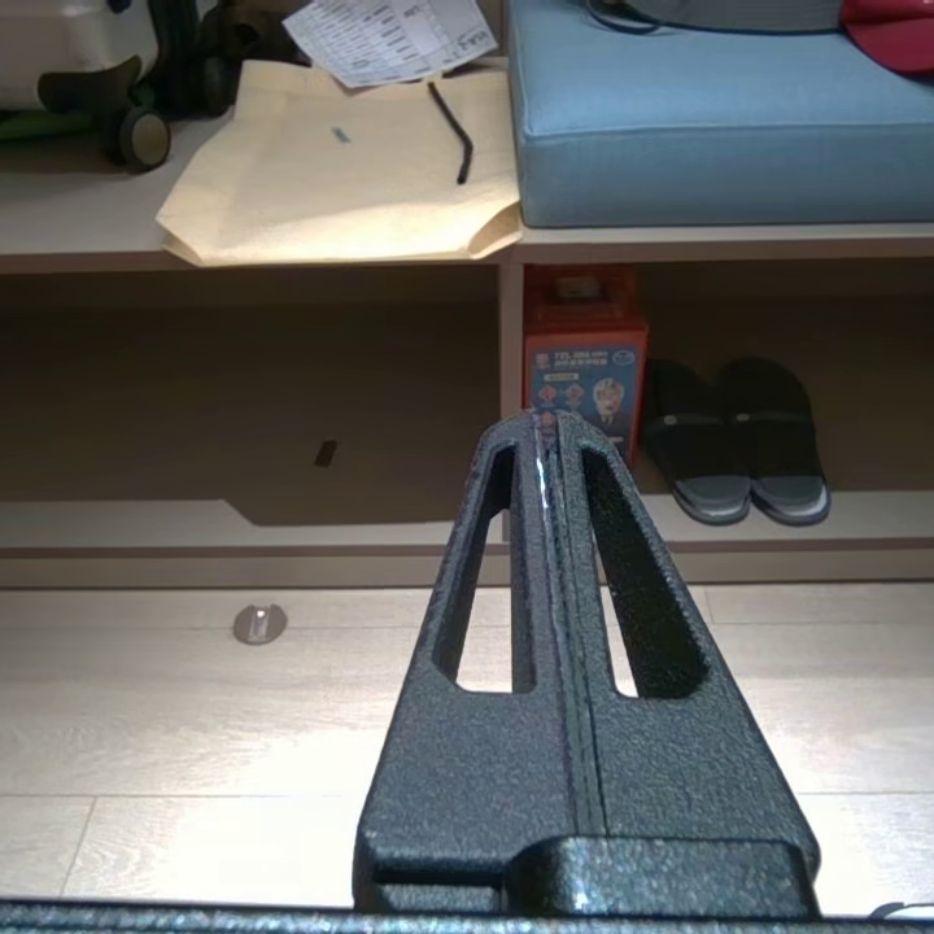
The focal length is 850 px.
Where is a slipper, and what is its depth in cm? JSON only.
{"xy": [682, 426], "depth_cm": 99.9}
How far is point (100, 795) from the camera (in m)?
0.79
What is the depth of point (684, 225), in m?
0.70
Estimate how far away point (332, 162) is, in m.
0.81
